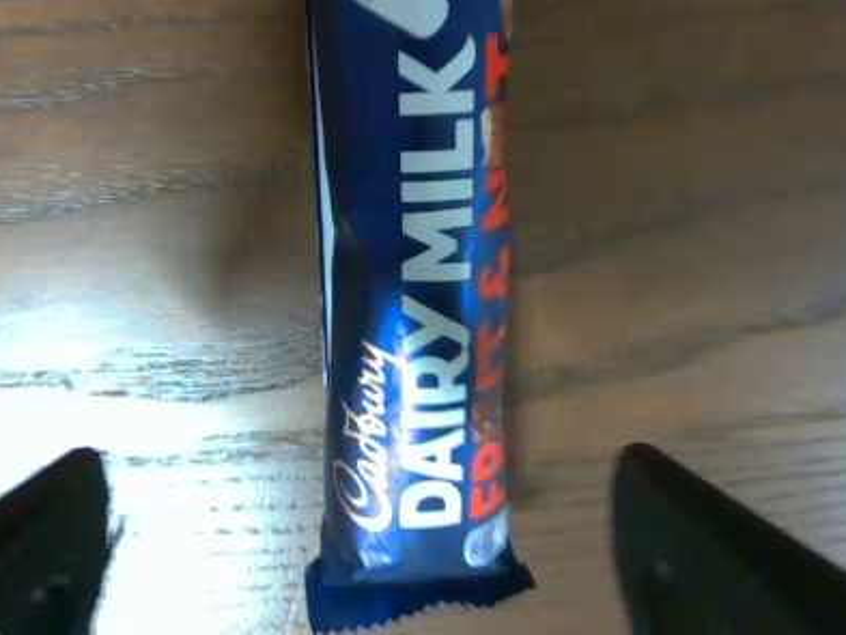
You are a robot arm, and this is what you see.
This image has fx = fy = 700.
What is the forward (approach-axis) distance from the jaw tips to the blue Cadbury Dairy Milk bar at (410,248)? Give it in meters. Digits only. 0.014
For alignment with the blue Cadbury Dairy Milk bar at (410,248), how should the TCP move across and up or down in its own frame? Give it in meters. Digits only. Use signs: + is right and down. [0.008, -0.032]
